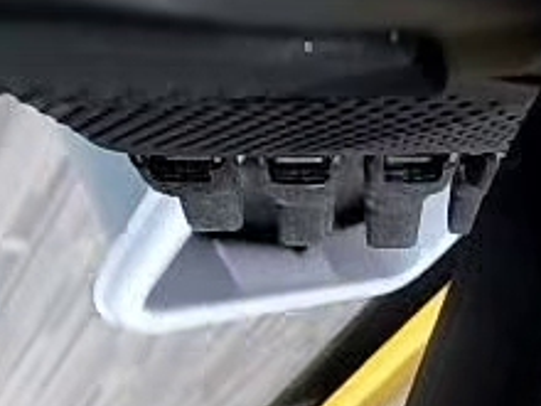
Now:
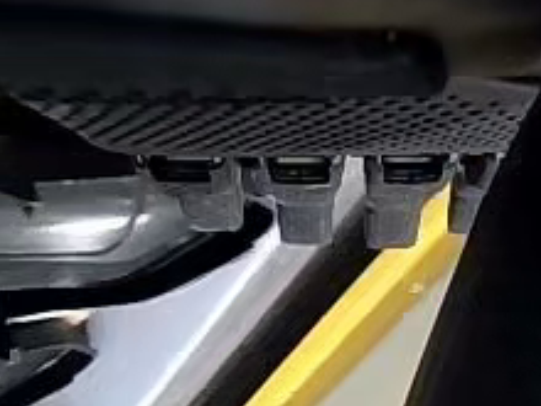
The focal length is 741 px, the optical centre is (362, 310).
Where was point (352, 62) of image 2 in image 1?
on the gripper
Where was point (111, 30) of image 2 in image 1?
on the gripper
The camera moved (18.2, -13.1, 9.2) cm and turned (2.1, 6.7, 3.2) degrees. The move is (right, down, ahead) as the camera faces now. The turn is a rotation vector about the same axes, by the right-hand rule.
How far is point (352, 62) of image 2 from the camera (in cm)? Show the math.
Same point in image 1: it moves with the camera, so can't triangulate
Depth by eye ≈ 6.0 cm
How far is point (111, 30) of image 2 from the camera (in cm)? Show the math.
Same point in image 1: it moves with the camera, so can't triangulate
Depth by eye ≈ 5.8 cm
